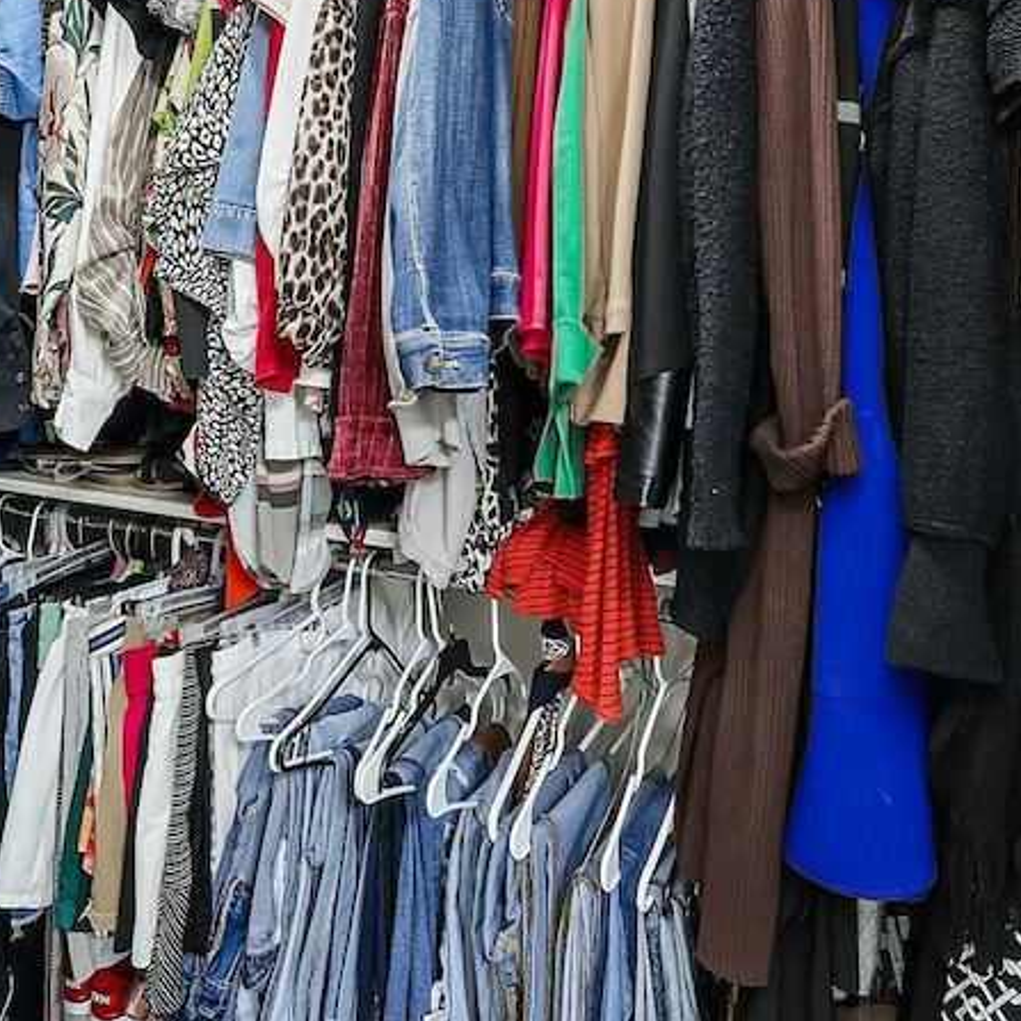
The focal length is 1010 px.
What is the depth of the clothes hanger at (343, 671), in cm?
138.1
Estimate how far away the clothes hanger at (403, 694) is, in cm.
136.5
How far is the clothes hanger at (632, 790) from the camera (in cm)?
117.6
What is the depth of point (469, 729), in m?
1.271
